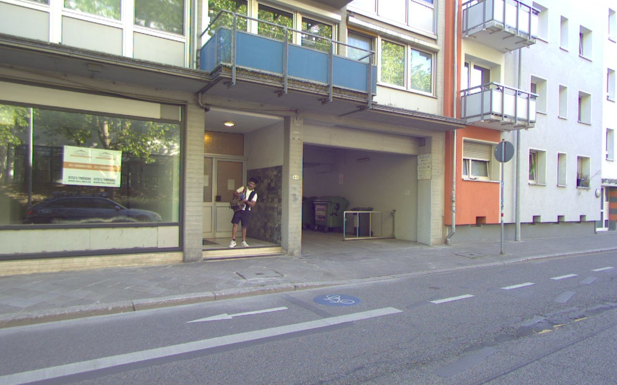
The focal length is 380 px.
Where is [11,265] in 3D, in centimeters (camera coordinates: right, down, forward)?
(-526, 124, 640)

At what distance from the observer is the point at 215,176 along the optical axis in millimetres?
10962

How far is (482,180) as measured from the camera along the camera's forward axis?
13.6 m

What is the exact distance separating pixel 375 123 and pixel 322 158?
556 centimetres

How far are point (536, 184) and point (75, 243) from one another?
16061 millimetres

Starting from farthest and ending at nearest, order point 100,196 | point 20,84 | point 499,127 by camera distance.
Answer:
point 100,196 > point 499,127 > point 20,84

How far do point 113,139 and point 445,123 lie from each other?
32.6ft

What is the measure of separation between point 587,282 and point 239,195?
23.8ft

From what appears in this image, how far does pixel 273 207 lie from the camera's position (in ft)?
32.4

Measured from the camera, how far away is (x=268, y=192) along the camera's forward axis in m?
10.0

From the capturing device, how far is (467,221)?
44.4 feet

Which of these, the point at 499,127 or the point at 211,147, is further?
the point at 499,127

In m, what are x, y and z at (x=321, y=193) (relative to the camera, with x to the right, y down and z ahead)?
(0.56, 0.02, 17.56)

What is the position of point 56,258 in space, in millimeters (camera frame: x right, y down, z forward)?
(-4649, 1167, 6728)

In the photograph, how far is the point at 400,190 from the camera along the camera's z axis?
1353 cm

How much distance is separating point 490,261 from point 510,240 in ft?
14.0

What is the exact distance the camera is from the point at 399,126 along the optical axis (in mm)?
11590

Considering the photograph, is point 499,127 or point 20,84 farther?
point 499,127

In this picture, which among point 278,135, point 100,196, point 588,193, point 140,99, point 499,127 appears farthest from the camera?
point 100,196

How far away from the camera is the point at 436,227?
12526mm

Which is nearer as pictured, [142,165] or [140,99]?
[140,99]

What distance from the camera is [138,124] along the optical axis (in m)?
8.35

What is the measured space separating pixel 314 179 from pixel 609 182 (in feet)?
47.9
